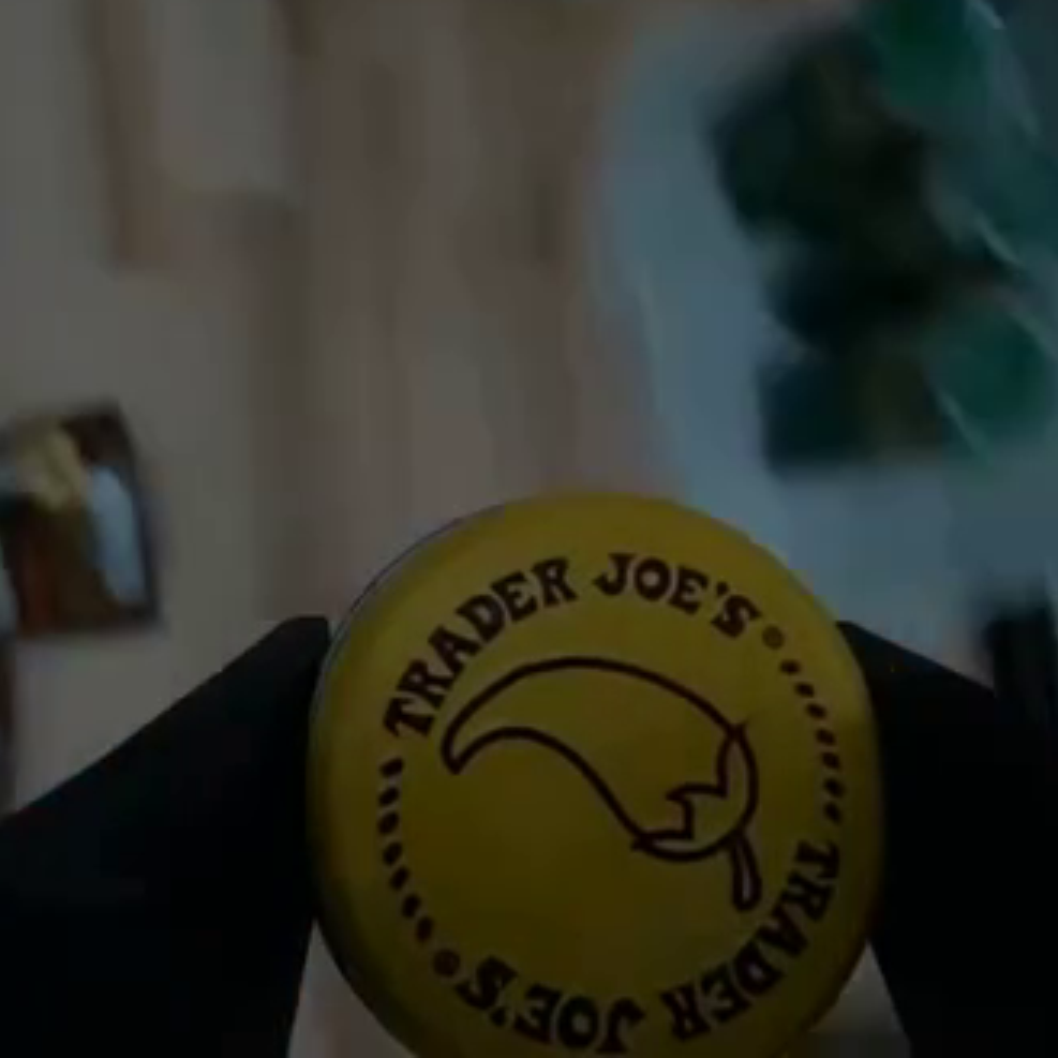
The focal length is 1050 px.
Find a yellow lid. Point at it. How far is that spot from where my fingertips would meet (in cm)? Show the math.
Where the fingertips would meet: pixel (585, 660), depth ≈ 10.9 cm
Yellow lid: pixel (596, 757), depth ≈ 7.8 cm
Ahead = object depth - fingertip depth = 7.8 - 10.9 = -3.1 cm
Right of the fingertips ≈ -0.2 cm
Down from the fingertips ≈ 0.2 cm
Straight-line distance = √(ahead² + right² + down²) = √((-3.1)² + (-0.2)² + 0.2²) = 3.1 cm
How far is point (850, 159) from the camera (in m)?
0.33
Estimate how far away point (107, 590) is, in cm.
33.0
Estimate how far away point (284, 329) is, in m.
0.37
